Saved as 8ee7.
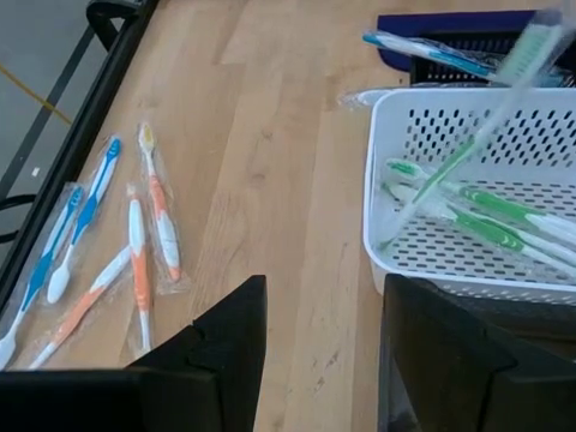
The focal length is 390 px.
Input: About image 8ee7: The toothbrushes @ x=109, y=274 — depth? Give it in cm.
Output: 34.3
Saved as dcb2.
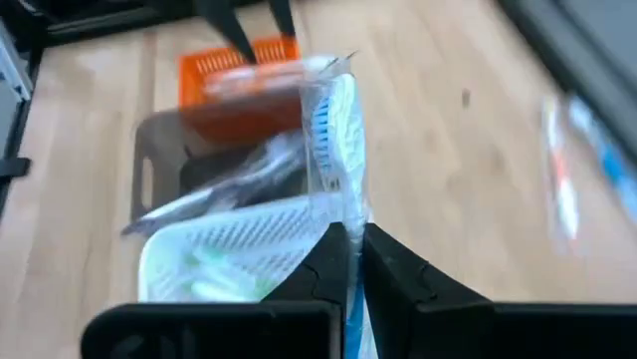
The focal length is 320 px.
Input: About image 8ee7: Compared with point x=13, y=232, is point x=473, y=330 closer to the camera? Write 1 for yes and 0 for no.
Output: 1
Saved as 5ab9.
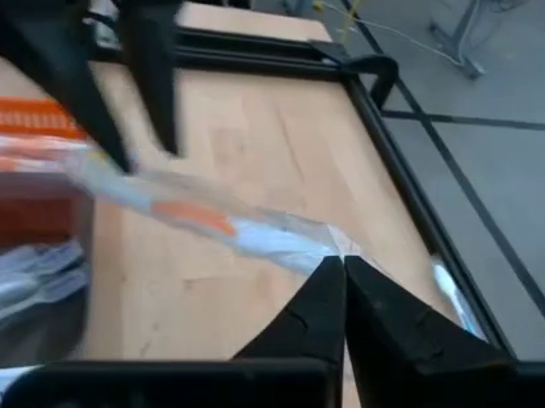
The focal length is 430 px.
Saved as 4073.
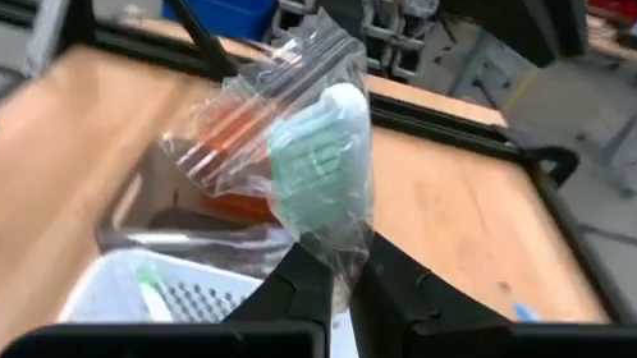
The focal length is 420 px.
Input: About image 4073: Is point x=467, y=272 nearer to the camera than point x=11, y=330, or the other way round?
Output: point x=11, y=330
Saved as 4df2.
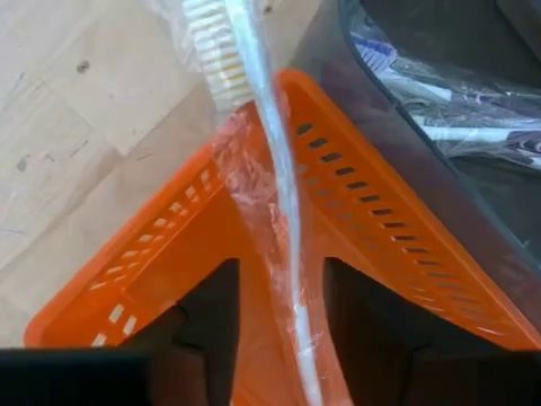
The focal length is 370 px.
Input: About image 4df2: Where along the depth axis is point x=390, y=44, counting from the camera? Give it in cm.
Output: 16.1
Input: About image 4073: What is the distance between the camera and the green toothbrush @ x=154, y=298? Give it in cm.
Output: 26.4
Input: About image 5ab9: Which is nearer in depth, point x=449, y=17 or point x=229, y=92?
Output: point x=229, y=92
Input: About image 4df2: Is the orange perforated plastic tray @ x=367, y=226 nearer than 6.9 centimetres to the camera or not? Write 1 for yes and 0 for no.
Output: 0
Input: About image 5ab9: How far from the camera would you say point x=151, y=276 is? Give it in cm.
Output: 35.4
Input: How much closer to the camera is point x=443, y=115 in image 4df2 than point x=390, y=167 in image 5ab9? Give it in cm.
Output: 33.9
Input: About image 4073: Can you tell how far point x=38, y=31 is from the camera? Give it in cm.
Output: 51.2
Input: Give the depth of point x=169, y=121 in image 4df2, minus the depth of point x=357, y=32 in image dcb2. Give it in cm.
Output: -33.3
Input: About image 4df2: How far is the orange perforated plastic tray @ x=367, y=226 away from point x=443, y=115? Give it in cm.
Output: 6.1
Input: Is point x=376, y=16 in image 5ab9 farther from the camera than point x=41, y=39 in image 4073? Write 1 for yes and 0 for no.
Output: 1
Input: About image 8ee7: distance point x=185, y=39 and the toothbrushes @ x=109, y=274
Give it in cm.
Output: 31.9
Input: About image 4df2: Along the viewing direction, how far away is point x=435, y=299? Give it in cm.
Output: 15.5
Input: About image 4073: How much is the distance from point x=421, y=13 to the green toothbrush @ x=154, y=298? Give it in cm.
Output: 213.7
